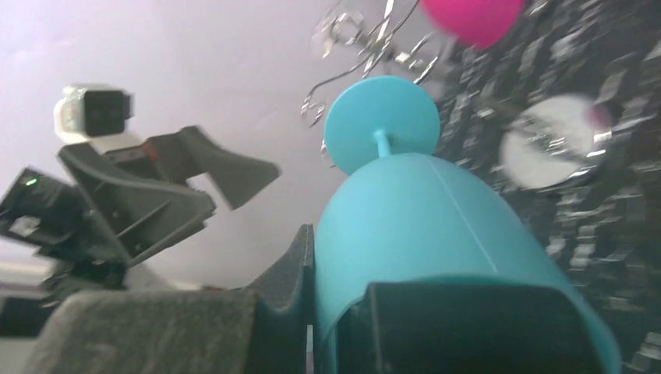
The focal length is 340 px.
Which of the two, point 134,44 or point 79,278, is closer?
point 79,278

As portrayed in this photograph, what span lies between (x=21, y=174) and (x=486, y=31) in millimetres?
474

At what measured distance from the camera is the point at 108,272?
0.357 meters

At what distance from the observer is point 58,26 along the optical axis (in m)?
0.540

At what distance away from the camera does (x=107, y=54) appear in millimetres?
573

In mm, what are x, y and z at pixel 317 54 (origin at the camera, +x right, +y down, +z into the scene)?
(-28, -281, 698)

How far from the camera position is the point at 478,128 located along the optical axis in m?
0.588

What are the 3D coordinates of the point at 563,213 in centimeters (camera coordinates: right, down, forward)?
(30.2, 2.9, 43.5)

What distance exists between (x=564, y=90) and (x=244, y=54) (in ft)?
1.771

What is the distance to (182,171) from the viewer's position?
327 mm

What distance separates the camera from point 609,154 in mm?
405

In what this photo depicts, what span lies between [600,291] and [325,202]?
0.552m

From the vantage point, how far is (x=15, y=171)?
594 millimetres

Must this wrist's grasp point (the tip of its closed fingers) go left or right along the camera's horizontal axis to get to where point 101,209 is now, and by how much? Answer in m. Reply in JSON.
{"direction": "left", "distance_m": 0.160}

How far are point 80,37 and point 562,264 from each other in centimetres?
79.9

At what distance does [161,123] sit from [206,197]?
0.489 metres

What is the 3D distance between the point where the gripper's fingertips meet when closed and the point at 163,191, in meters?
0.139

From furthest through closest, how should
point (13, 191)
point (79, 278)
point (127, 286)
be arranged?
point (127, 286)
point (79, 278)
point (13, 191)

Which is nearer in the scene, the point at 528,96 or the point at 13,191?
the point at 13,191

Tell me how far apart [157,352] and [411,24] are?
0.845m

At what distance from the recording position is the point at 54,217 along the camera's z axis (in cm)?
29.5

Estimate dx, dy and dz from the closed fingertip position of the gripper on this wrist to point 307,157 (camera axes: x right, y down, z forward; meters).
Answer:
(-0.045, -0.093, 0.616)

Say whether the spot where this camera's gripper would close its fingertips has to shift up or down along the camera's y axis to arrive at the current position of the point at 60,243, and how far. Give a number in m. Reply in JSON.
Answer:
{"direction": "down", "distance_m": 0.032}

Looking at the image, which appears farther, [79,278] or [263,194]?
[263,194]

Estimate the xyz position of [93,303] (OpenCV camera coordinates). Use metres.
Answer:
(-0.024, 0.011, 0.033)

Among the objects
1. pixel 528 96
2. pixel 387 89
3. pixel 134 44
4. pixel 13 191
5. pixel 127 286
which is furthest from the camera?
pixel 134 44

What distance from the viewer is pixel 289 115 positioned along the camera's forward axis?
0.718m
